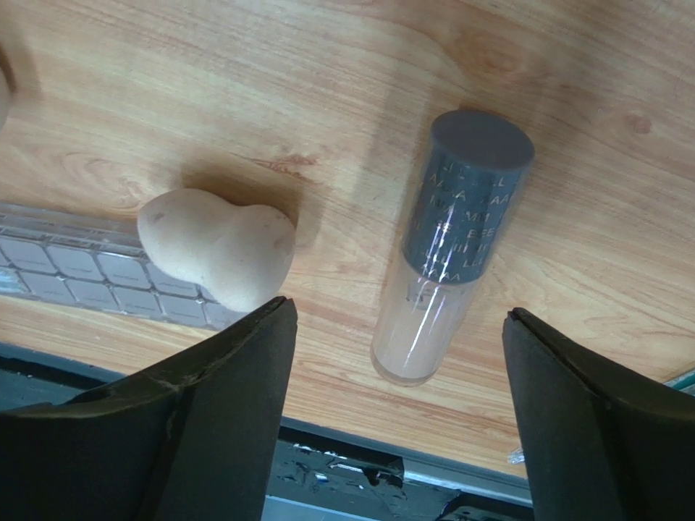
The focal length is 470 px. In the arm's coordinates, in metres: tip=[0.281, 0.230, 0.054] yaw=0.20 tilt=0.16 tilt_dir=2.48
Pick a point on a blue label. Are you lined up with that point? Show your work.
Blue label: pixel (466, 194)
Where the gripper would land: (403, 279)
Error right in the picture: about 0.018 m
Error up in the picture: about 0.040 m
Picture right, in the arm's axes = (cos(yaw), sin(yaw)) = (cos(0.20), sin(0.20)) = (0.980, 0.199)
Picture up, in the arm's axes = (-sin(yaw), cos(yaw)) = (-0.199, 0.980)
Move = error right * picture right + error up * picture up = 0.018 * (0.980, 0.199) + 0.040 * (-0.199, 0.980) = (0.010, 0.043) m
Target = tip + move = (0.281, 0.230) + (0.010, 0.043) = (0.291, 0.273) m
Distance to move = sqrt(0.010^2 + 0.043^2) = 0.044 m
Lined up (within 0.02 m)? 0.044 >= 0.02, so no
